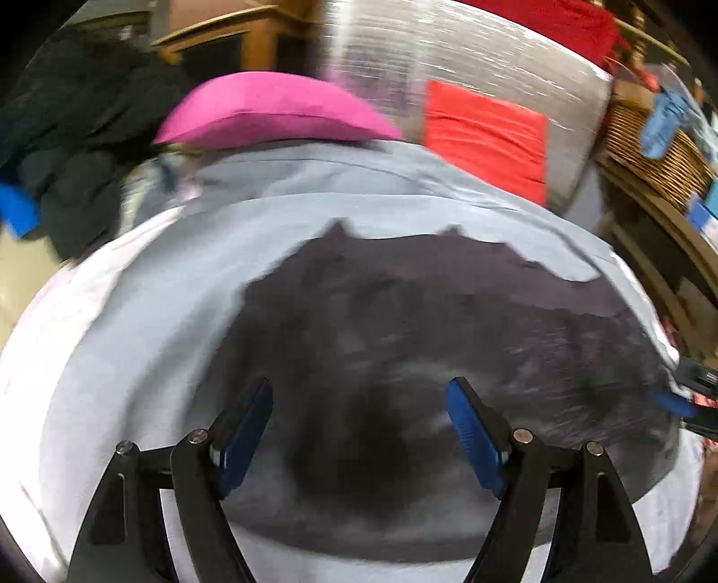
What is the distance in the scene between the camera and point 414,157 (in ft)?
1.59

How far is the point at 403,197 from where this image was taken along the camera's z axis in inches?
16.76

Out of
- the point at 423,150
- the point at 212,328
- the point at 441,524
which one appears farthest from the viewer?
the point at 423,150

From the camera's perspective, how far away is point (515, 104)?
572 mm

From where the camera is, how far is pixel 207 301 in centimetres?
23.7

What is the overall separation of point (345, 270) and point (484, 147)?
0.63m

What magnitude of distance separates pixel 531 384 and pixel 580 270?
349 millimetres

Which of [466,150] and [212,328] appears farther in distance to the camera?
[466,150]

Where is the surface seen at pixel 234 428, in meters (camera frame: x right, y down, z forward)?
(-0.037, 0.036, 0.071)

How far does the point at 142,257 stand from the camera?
0.29 m

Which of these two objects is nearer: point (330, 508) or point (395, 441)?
point (330, 508)

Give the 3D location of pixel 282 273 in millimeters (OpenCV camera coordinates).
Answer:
(-62, -28, 220)

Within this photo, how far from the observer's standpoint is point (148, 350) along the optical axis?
0.19 meters

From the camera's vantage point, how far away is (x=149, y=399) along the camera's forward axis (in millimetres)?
160

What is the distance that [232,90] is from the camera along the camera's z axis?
288mm

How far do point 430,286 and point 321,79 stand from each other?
84.1cm

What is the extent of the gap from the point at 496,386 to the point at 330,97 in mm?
462

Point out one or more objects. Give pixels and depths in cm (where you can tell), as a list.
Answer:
- light grey sheet [148, 314]: 22.1 cm
- wicker basket [627, 133]
- red cushion [485, 134]: 59.0 cm
- pink pillow [269, 112]: 32.0 cm
- large dark grey garment [404, 358]: 18.9 cm
